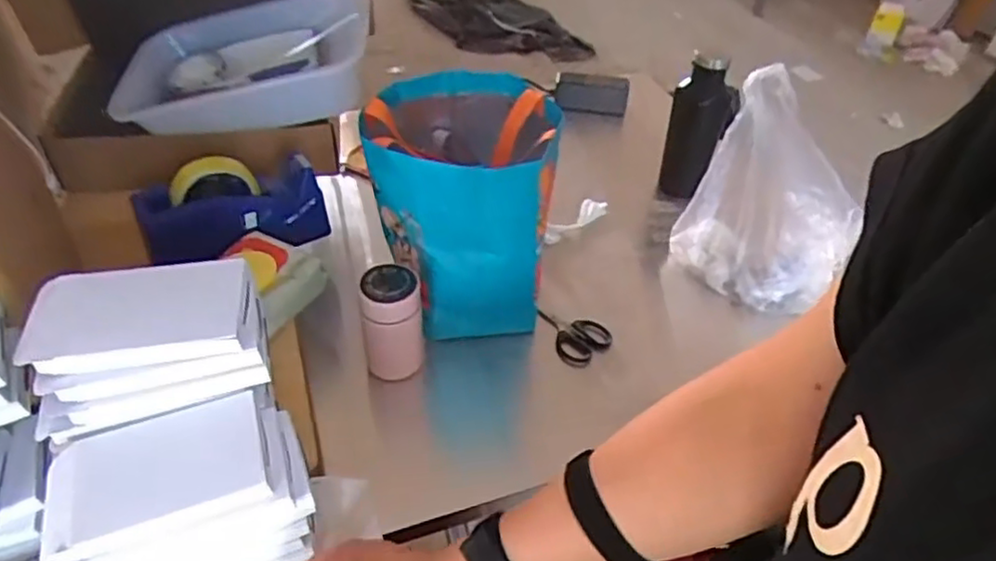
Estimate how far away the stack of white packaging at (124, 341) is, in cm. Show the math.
Endpoints: (12, 363), (256, 292)
Actual size ≈ 19.9 cm
Size in the image = √((256 − 12)² + (363 − 292)²) = 254 px
Focal length ≈ 670 px
Distance from the camera = focal length × actual size ÷ size in the image = 670 × 19.9 ÷ 254 = 52.5 cm
